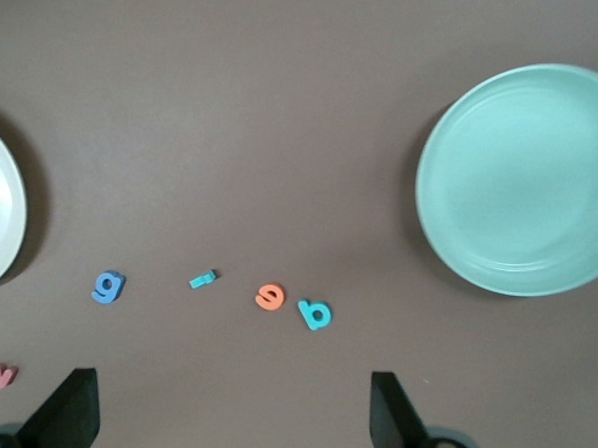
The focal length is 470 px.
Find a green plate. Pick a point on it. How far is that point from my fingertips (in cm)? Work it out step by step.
Where the fingertips would meet: pixel (238, 382), depth ≈ 16.4 cm
Green plate: pixel (536, 182), depth ≈ 42.1 cm
Forward = object depth − fingertip depth = 42.1 − 16.4 = 25.7 cm
Right of the fingertips ≈ 25.1 cm
Down from the fingertips ≈ -8.6 cm
Total distance = √(forward² + right² + down²) = √(25.7² + 25.1² + (-8.6)²) = 36.9 cm
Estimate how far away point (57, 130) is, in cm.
45.4
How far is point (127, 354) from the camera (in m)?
0.487
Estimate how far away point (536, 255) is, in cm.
43.0
